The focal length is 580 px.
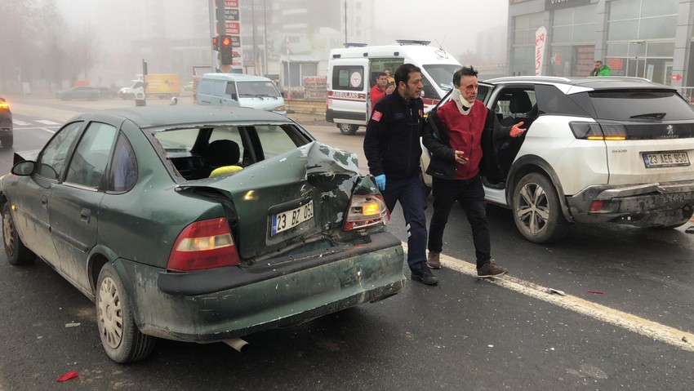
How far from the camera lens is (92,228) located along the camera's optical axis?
11.0ft

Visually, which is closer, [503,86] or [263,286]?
[263,286]

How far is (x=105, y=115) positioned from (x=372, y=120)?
194 centimetres

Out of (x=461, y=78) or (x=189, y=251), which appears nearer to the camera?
(x=189, y=251)

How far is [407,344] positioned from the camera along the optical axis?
138 inches

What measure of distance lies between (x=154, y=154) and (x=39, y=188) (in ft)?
4.63

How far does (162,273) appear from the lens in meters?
2.86

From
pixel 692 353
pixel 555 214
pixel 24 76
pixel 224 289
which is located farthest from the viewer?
pixel 24 76

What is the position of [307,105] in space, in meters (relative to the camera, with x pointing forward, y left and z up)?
(24.95, 1.70, 3.87)

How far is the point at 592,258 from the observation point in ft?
17.2

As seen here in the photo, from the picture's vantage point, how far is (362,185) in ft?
11.5

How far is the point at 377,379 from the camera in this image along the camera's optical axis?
308 centimetres

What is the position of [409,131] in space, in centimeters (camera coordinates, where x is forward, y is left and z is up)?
(459, -49, 50)

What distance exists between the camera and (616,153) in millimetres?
4941

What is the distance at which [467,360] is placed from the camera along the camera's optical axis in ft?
10.8

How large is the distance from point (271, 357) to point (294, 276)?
626mm

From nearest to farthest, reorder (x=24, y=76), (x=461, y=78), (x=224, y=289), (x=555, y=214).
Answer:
(x=224, y=289) < (x=461, y=78) < (x=555, y=214) < (x=24, y=76)

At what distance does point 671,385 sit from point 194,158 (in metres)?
3.44

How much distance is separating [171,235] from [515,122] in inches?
180

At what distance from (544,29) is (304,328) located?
17086mm

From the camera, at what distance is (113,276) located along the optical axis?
3.18 meters

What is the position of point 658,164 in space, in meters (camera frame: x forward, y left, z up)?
(5.05, -2.71, 0.27)

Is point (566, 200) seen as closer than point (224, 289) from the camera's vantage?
No
